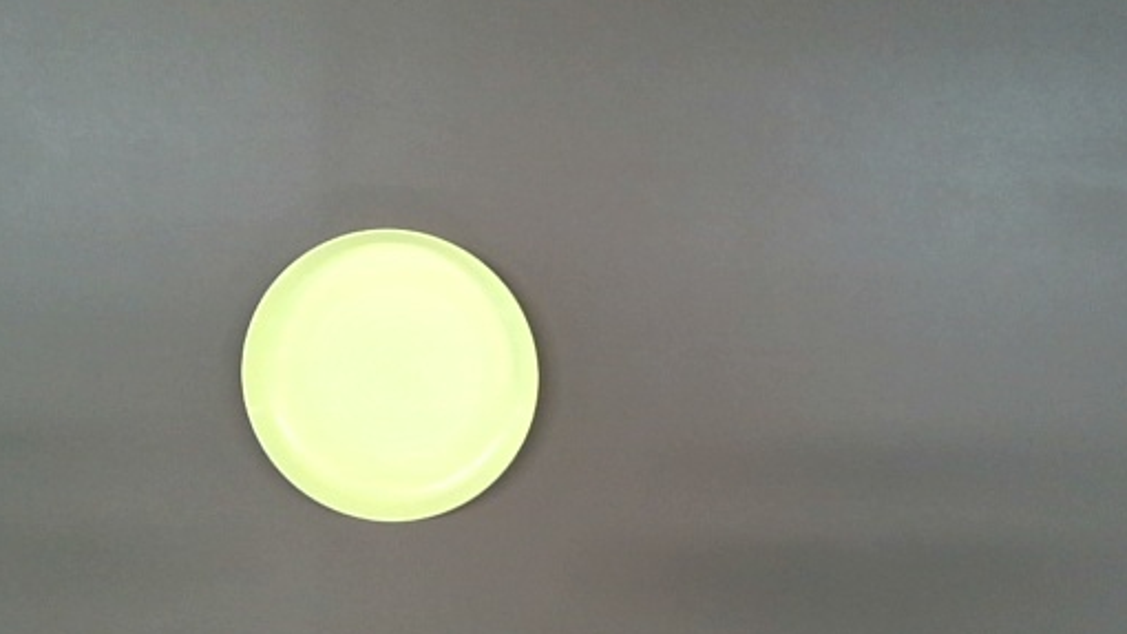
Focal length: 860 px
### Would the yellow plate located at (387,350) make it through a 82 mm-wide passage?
No.

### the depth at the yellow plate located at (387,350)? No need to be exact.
0.54 m.

